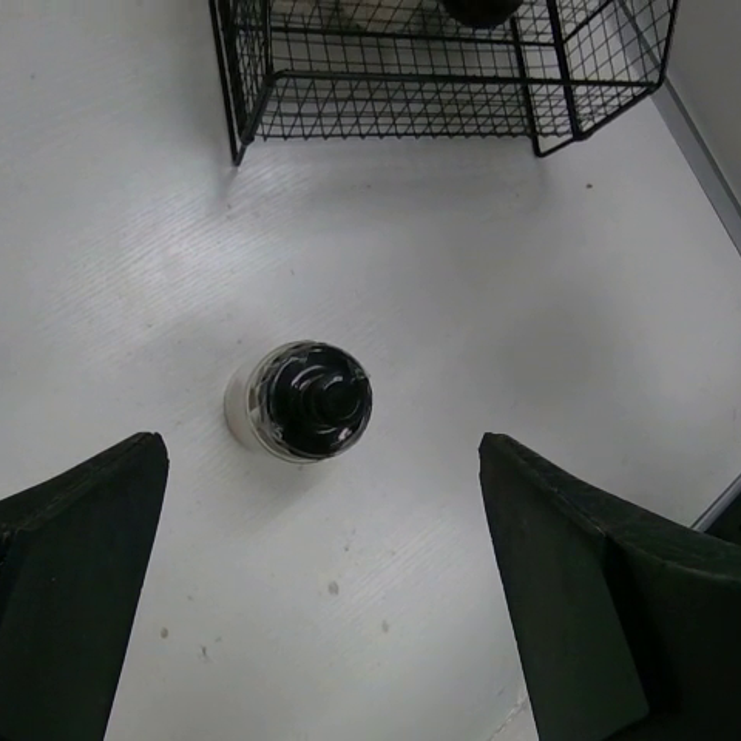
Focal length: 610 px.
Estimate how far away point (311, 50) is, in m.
0.411
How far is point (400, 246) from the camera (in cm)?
42.8
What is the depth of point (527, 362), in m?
0.454
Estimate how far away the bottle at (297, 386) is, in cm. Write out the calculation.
True span ≈ 5.9 cm
Edge pixels: (297, 341), (297, 463)
Span in pixels = 463 − 341 = 122 px
Distance from the camera = focal length × true span ÷ span in pixels = 610 × 5.9 ÷ 122 = 29.5 cm
